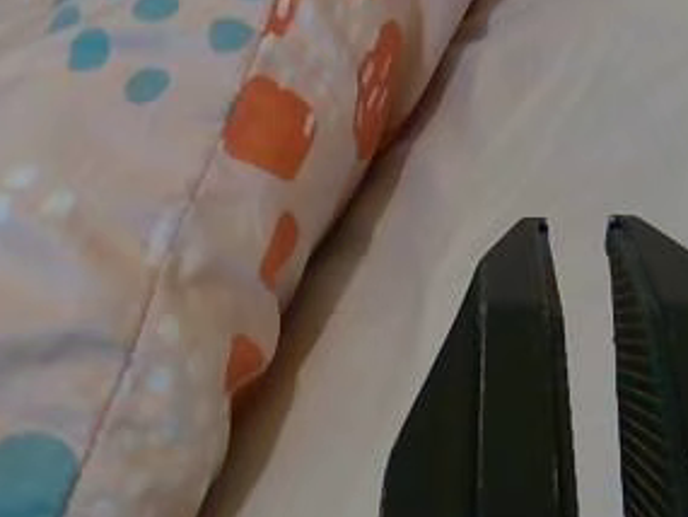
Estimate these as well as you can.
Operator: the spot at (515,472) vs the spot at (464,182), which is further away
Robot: The spot at (464,182).
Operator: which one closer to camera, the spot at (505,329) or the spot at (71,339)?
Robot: The spot at (505,329).
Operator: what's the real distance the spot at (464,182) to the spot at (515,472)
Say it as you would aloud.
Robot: Twenty centimetres.
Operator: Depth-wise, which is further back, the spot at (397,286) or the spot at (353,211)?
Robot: The spot at (353,211).
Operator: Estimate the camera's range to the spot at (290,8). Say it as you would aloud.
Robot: Thirty centimetres.
